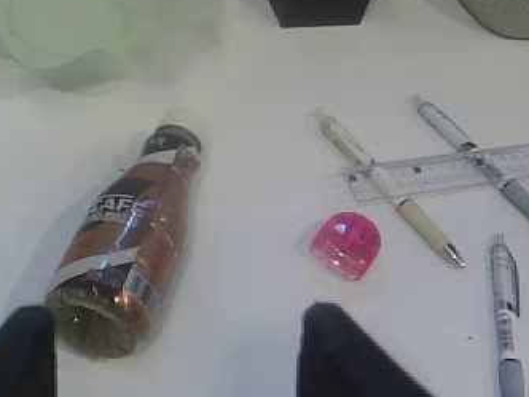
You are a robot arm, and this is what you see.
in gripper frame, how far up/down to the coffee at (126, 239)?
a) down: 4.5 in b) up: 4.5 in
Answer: a)
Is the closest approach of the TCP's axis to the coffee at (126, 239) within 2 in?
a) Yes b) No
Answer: b)
